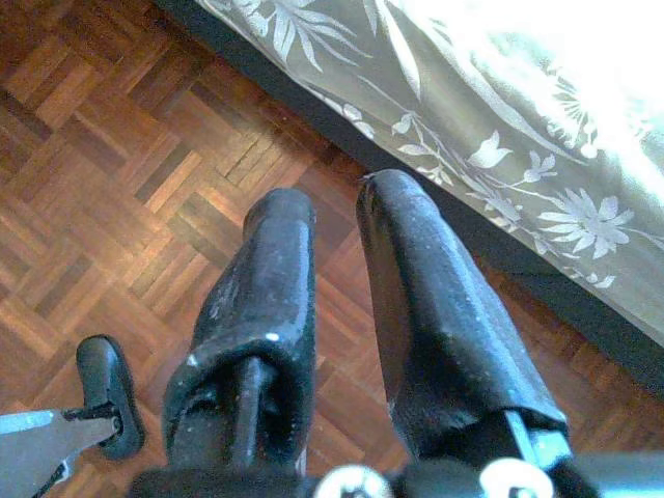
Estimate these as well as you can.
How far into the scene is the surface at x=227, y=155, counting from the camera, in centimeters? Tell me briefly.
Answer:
The surface at x=227, y=155 sits about 72.7 cm away.
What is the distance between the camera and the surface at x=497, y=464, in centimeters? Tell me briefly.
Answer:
The surface at x=497, y=464 sits about 6.2 cm away.
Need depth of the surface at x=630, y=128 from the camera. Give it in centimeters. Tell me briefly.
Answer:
Approximately 32.2 cm.
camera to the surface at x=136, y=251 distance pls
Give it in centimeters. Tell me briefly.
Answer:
About 71.0 cm from the camera.
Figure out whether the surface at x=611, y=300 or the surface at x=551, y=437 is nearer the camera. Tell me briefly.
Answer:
The surface at x=551, y=437 is closer to the camera.
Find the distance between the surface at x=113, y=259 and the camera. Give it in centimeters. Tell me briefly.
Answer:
About 70.8 cm from the camera.
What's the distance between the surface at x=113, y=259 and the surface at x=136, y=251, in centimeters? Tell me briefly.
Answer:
roughly 4.1 cm
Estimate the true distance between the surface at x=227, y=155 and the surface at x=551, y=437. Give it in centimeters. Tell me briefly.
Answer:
That's roughly 71.6 cm.
